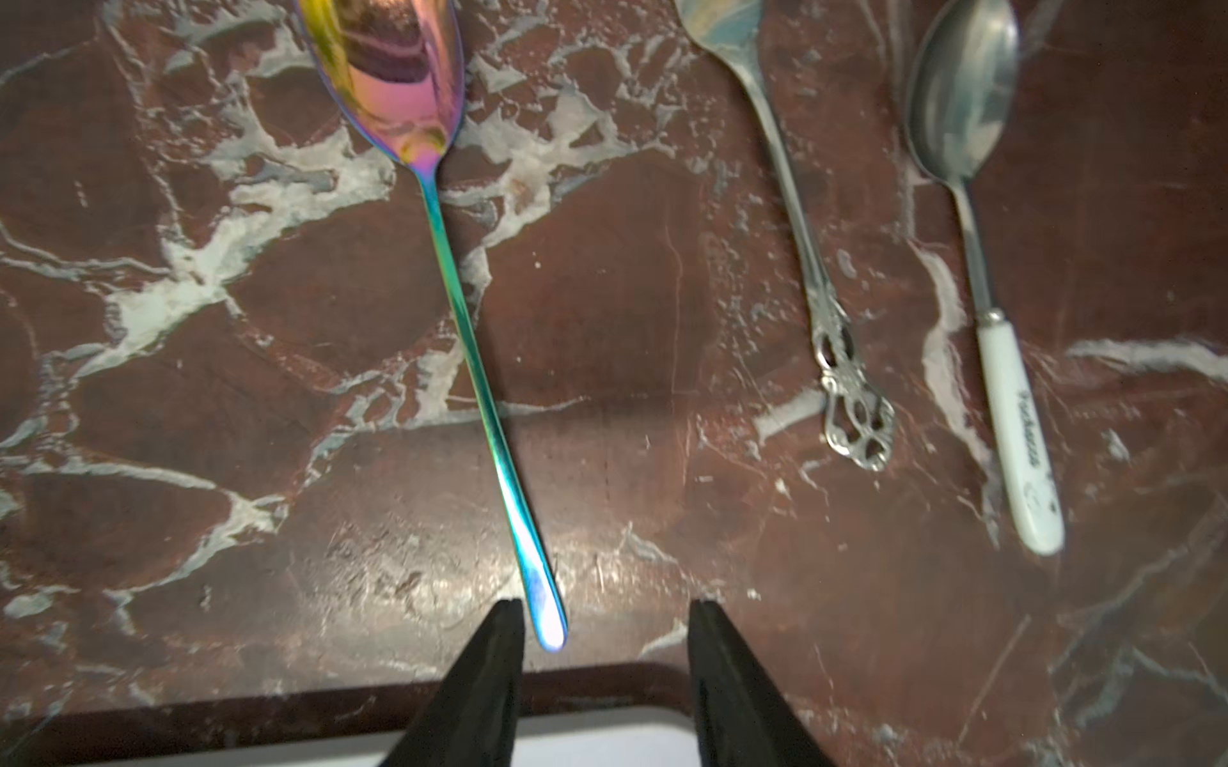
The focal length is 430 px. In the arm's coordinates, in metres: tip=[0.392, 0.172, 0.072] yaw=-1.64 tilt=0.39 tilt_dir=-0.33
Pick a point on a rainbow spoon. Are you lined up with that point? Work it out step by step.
Rainbow spoon: pixel (464, 319)
Going straight down, the gripper lands at: (589, 517)
Gap right in the picture ≈ -0.040 m
Gap up in the picture ≈ 0.063 m
Picture right, in the arm's axes = (cos(yaw), sin(yaw)) = (cos(-1.64), sin(-1.64)) = (-0.069, -0.998)
Picture up, in the arm's axes = (-sin(yaw), cos(yaw)) = (0.998, -0.069)
Move = gap right × picture right + gap up × picture up = -0.040 × (-0.069, -0.998) + 0.063 × (0.998, -0.069) = (0.066, 0.036) m
Target = tip + move = (0.392, 0.172) + (0.066, 0.036) = (0.458, 0.208) m
Distance to move = √(0.066² + 0.036²) = 0.075 m
Lined up (within 0.02 m)? 0.075 ≥ 0.02, so no
